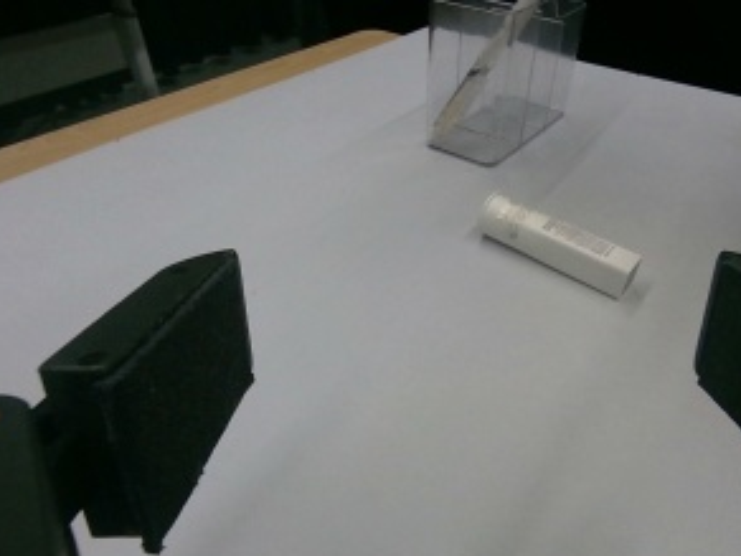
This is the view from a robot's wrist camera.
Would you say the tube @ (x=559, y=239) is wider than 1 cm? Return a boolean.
true
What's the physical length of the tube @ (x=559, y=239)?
9.0 cm
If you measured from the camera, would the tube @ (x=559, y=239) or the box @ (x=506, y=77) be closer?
the tube
